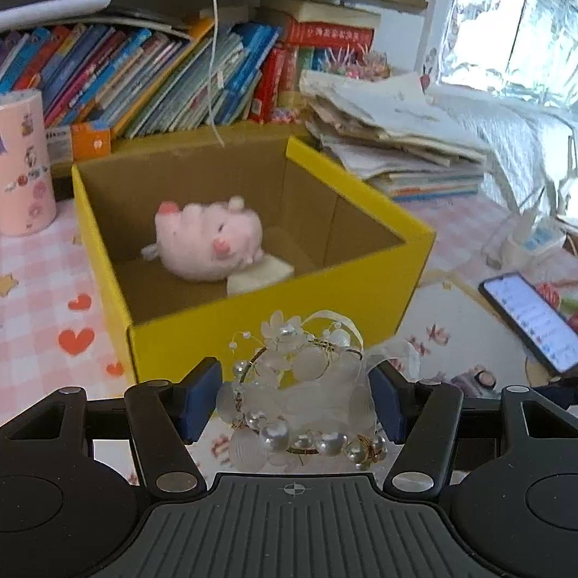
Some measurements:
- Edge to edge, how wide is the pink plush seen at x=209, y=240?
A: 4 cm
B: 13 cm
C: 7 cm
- C
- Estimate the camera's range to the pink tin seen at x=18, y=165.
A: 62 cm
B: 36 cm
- B
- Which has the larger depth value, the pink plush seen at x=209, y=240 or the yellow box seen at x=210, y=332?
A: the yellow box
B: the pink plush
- B
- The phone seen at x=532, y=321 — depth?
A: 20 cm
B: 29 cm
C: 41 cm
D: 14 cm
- C
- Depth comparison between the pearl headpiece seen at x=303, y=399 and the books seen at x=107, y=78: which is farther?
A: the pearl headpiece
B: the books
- B
